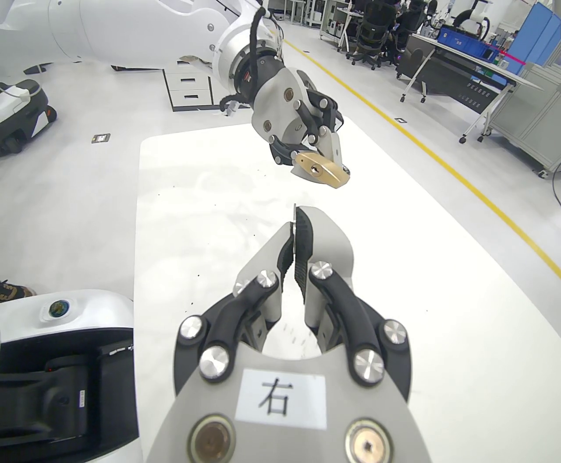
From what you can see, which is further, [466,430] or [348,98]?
[348,98]

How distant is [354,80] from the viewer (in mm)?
3162

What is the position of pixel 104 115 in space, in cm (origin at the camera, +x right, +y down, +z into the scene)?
(-179.9, -103.9, 192.5)

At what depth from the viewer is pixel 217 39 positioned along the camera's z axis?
21.7 cm

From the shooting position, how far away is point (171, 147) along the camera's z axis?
1.668ft

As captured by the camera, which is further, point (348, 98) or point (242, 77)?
point (348, 98)

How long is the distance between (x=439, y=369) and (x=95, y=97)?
3.422 m

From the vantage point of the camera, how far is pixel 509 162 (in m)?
2.067

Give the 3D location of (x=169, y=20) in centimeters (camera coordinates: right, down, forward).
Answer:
(-12.0, -20.5, 19.7)

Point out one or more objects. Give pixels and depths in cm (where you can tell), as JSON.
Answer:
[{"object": "padlock", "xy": [322, 172], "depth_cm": 19.1}, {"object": "key", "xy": [294, 212]}]

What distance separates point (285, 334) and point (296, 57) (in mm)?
4633

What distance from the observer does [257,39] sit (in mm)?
206

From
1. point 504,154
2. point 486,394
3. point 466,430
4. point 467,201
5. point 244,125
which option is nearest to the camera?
point 466,430

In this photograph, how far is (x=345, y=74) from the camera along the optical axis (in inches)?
131.23

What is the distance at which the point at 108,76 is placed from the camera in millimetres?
2576

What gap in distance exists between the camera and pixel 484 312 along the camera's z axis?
307 millimetres

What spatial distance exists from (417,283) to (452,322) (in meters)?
0.070

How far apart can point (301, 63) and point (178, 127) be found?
2744 mm
